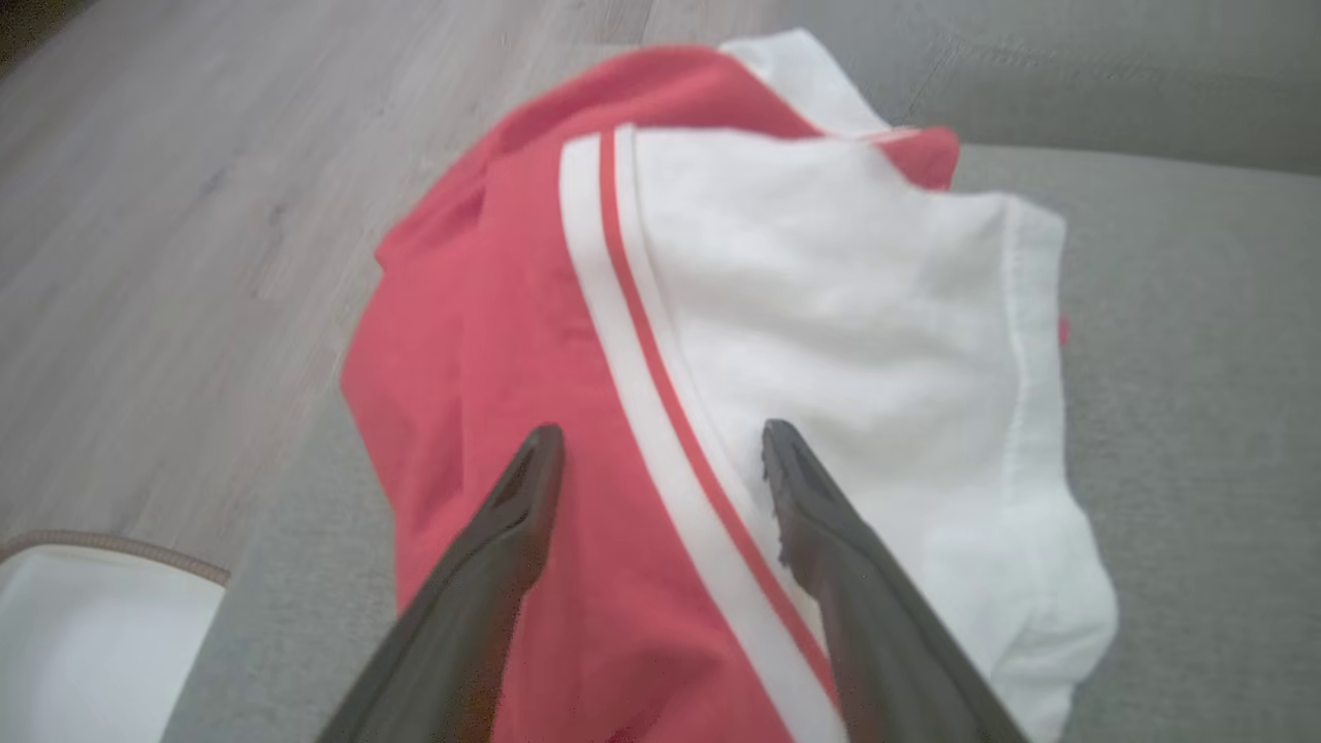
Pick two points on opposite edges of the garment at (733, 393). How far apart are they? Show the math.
True size ≈ 17.4 cm
Edge pixels: (345, 396), (1058, 392)
Size in pixels = √((1058 − 345)² + (396 − 392)²) = 713 px
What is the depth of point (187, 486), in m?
0.57
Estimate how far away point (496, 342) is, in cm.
11.2
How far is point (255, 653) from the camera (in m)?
0.14
